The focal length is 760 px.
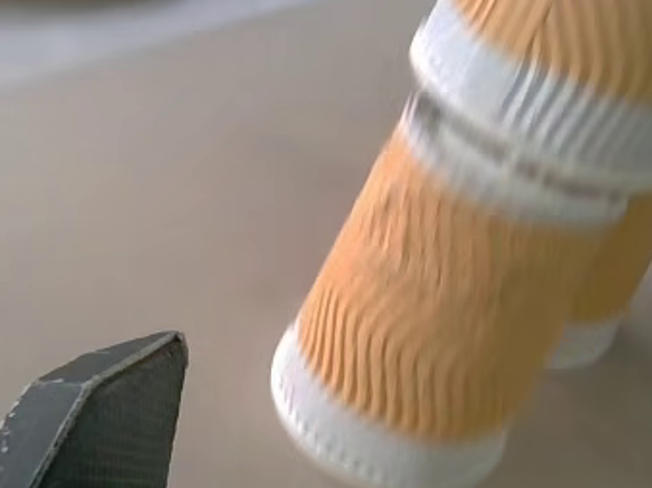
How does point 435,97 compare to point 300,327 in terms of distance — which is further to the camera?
point 300,327

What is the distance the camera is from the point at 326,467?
19.9 cm

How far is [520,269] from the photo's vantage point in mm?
172

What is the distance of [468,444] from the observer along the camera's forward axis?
198 millimetres

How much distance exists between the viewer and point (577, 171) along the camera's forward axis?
6.22 inches

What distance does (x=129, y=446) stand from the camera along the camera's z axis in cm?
8.1

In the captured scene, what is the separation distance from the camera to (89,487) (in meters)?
0.071

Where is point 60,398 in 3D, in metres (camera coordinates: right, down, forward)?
(-0.025, 0.015, 0.074)

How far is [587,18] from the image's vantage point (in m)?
0.148

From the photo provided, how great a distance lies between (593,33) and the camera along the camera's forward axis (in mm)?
149

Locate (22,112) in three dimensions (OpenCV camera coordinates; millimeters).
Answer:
(-108, -47, 284)

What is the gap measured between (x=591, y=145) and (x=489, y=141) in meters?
0.021

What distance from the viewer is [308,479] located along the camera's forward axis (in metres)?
0.197

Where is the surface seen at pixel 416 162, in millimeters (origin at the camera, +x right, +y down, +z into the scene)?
(21, -18, 173)

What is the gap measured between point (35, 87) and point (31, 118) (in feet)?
0.074

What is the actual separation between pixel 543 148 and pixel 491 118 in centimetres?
1.3

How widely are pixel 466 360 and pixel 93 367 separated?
116 mm

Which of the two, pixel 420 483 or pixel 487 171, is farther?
pixel 420 483

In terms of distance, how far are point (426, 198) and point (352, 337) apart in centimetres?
4.1

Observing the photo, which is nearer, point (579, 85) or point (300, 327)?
point (579, 85)

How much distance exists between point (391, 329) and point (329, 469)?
0.045 meters
